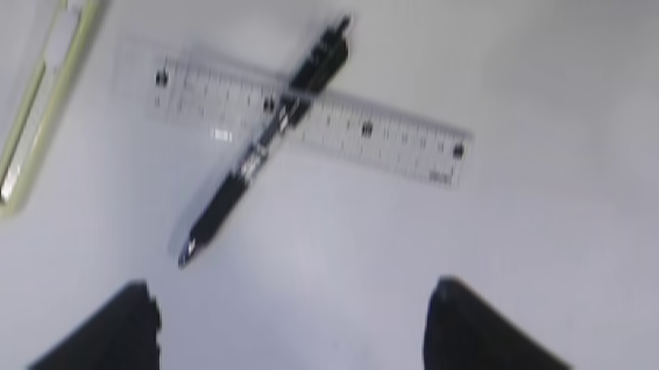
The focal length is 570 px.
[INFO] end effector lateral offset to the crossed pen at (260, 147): left: 11 mm
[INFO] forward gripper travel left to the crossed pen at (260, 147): 156 mm
